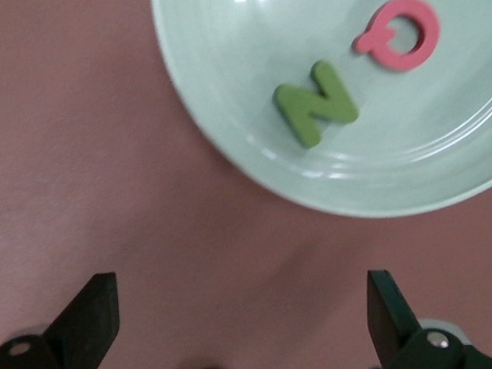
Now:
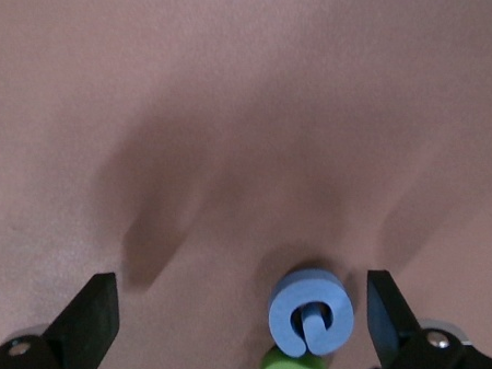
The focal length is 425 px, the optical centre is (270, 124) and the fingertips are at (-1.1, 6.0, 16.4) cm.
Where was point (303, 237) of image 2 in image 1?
[205, 353]
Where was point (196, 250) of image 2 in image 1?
[141, 341]
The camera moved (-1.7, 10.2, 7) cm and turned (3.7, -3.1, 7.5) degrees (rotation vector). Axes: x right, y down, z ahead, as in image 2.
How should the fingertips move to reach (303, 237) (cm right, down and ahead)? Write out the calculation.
In image 1: (205, 353)
Lens distortion: small
Corrected for the turn = (205, 353) rotated by (-3.7, 3.1, -7.5) degrees = (259, 394)
Parallax in y = 394 - 237 = 157 px
Pixels from centre = 394 - 124 = 270 px
Depth = (focal length * move down - pixels from centre * move ahead) / parallax = (425 * 10.2 - 270 * 7) / 157 = (4335 - 1890) / 157 = 2445 / 157 = 15.6 cm
Right of the camera = (x - centre x) * depth / focal length = (303 - 270) * 15.6 / 425 = 1.2 cm
Down from the camera = (y - centre y) * depth / focal length = (237 - 124) * 15.6 / 425 = 4.1 cm
Offset = (right, down, depth) - fingertips = (1.2, 4.1, 15.6) - (-1.1, 6.0, 16.4) = (2.3, -1.9, -0.8) cm
Between the fingers? no
